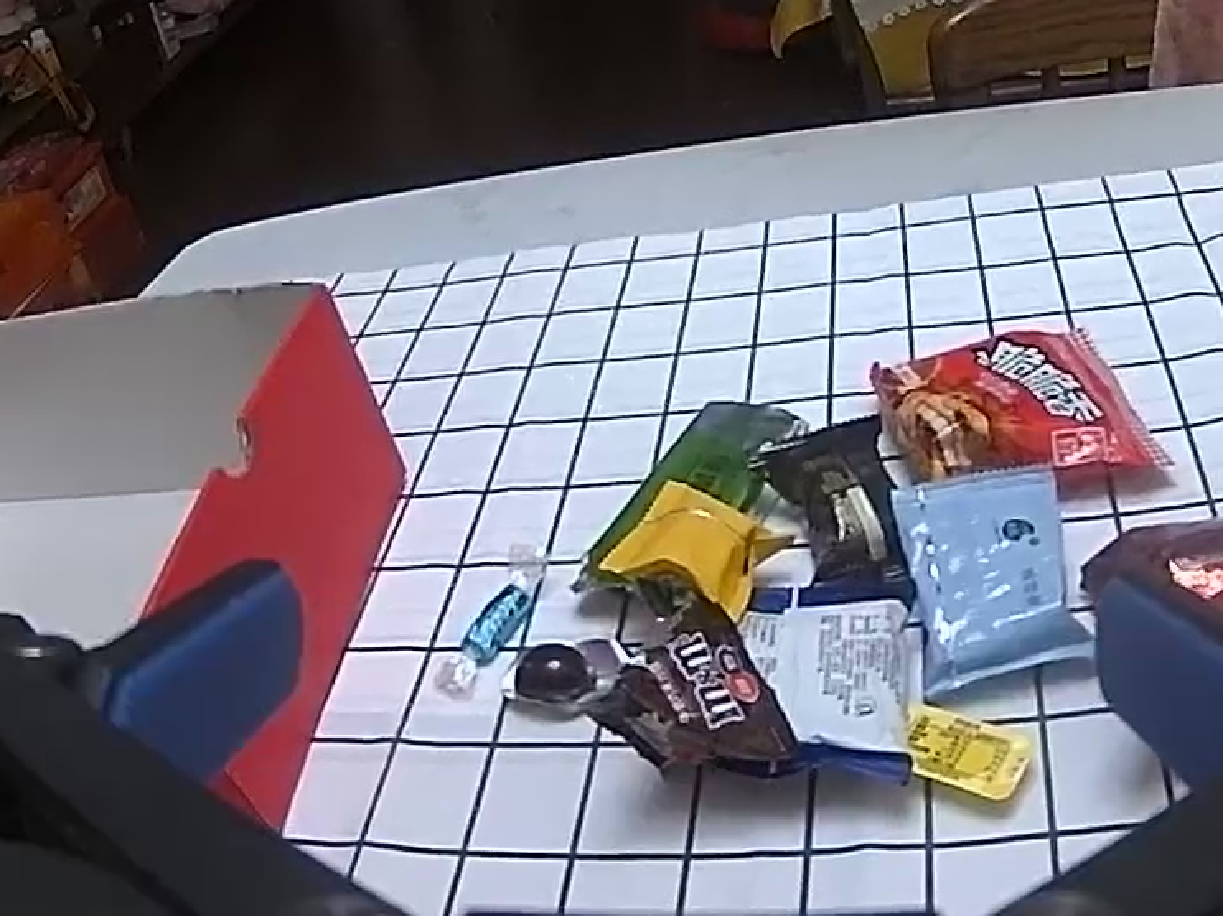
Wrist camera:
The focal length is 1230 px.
Tell me how wide the pale blue packet at (983, 537) is. Give it in mm. A rough figure will do. Digits only.
54

I'd like to know the distance between the pale blue packet at (983, 537) and the box at (58, 472). Give it in mm. A rough figure will do. Digits only.
472

Quick one: is the chocolate packet at (691, 702) under 100 millimeters wide? Answer yes or no.
Yes.

